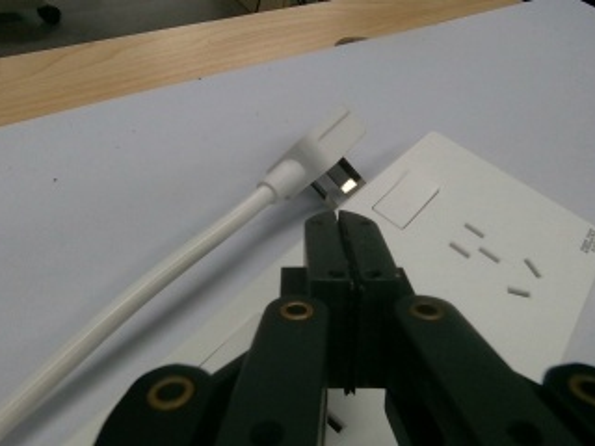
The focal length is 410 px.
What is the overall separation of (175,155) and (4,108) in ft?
0.377

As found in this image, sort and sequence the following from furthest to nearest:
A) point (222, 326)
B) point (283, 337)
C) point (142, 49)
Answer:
point (142, 49), point (222, 326), point (283, 337)

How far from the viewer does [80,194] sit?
0.166 metres

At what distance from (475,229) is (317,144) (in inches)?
2.62

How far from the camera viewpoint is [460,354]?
0.061 meters

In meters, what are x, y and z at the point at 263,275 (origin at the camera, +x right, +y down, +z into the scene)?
(-0.010, 0.016, 0.119)

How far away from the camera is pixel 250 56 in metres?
0.290

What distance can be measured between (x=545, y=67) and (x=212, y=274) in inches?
11.45

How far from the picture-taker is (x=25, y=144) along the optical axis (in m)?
0.179

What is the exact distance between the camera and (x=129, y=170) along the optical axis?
17.8cm

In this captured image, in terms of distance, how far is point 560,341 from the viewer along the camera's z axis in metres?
0.126

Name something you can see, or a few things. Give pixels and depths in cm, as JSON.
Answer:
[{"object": "switch", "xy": [406, 197], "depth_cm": 15.4}, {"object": "flat angled plug", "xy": [320, 155], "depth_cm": 15.3}]

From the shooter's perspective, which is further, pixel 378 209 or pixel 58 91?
pixel 58 91

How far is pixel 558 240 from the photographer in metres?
0.152

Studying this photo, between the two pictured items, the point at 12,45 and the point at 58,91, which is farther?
the point at 12,45

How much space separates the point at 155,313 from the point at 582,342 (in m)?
0.161

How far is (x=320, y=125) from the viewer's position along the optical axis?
15.6cm

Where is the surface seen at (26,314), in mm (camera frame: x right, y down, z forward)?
(-90, 31, 133)
